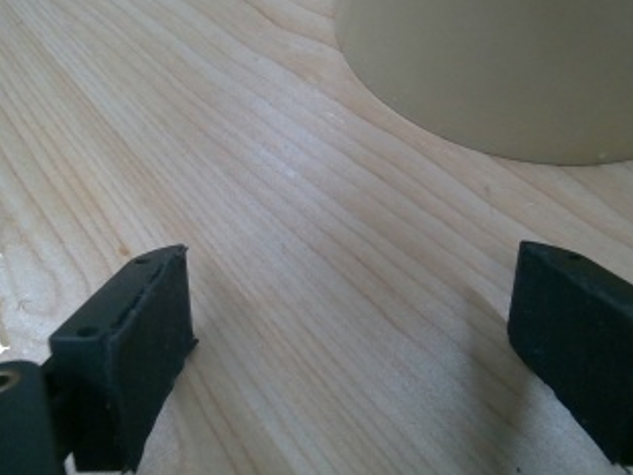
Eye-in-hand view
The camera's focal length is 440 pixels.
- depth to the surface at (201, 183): 5 in.
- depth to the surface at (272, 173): 5 in.
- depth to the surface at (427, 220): 5 in.
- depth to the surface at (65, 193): 5 in.
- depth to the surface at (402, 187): 5 in.
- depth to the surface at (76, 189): 5 in.
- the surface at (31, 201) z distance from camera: 5 in.
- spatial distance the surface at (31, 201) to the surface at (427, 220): 4 in.
